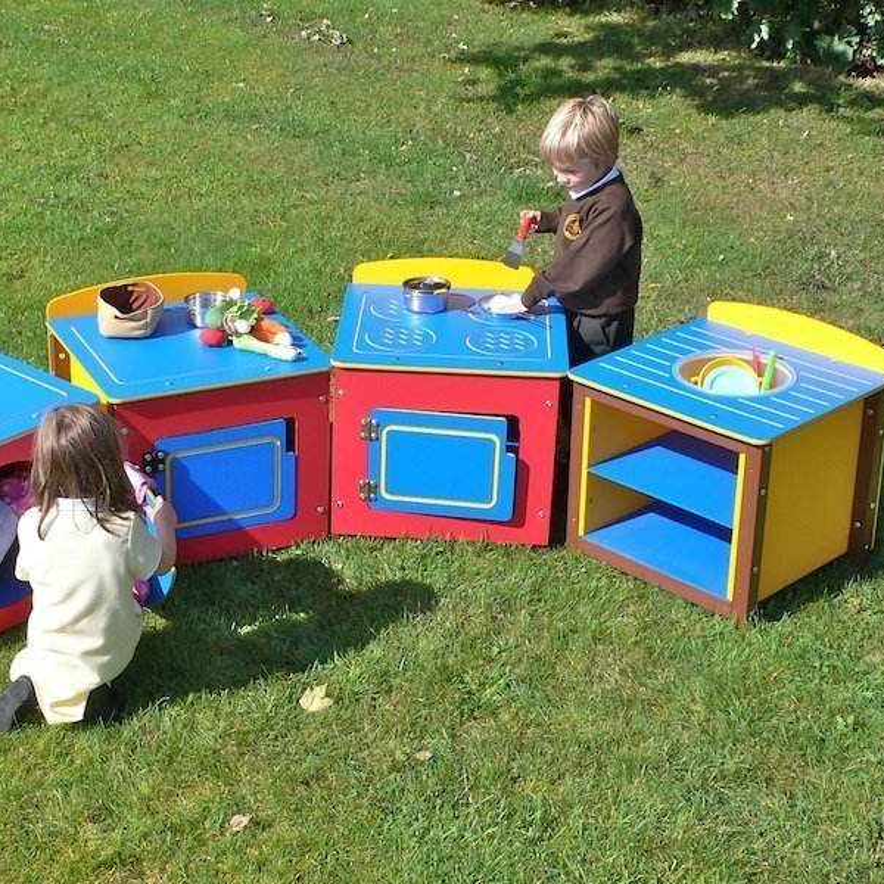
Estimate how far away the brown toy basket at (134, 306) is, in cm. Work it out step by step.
Endpoints: (96, 308), (164, 308)
True size: about 23.4 cm
Apparent size = 164 - 96 = 68 px
Focal length: about 1390 px
Distance = focal length * true size / apparent size = 1390 * 23.4 / 68 = 478.3 cm
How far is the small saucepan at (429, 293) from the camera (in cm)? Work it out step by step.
Endpoints: (402, 288), (450, 288)
True size: about 17.5 cm
Apparent size = 450 - 402 = 48 px
Distance = focal length * true size / apparent size = 1390 * 17.5 / 48 = 506.8 cm
